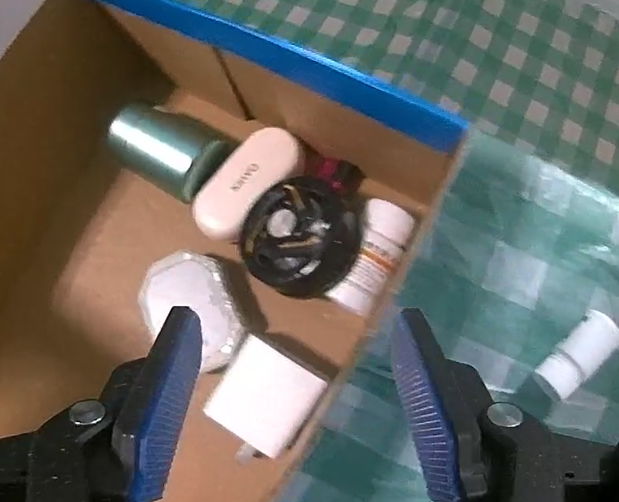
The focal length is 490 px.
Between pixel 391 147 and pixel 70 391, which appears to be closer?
pixel 391 147

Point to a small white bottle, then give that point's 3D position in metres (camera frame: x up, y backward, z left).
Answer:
(581, 356), at (-0.060, -0.231, -0.146)

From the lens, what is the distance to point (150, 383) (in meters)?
0.086

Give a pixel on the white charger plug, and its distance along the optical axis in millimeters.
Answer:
(264, 399), 242 millimeters

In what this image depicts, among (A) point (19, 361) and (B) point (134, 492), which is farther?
(A) point (19, 361)

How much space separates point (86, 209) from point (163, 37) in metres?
0.130

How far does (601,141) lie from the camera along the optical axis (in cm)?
61.3

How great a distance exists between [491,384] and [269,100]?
0.200 metres

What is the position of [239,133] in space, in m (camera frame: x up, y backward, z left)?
(0.074, -0.300, 0.044)

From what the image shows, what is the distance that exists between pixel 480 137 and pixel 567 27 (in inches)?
21.16

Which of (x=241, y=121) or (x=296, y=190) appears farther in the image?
(x=241, y=121)

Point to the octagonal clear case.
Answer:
[189, 300]

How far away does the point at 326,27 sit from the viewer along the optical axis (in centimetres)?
70.0

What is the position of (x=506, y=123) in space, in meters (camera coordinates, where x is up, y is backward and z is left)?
(0.173, -0.629, -0.279)

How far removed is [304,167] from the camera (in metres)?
0.274

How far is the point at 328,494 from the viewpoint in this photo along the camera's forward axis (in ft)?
0.837

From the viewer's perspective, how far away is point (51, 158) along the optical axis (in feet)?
0.916

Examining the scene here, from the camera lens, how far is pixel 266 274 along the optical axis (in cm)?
24.2

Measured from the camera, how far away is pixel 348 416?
10.35 inches

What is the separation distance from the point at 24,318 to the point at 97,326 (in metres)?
0.062
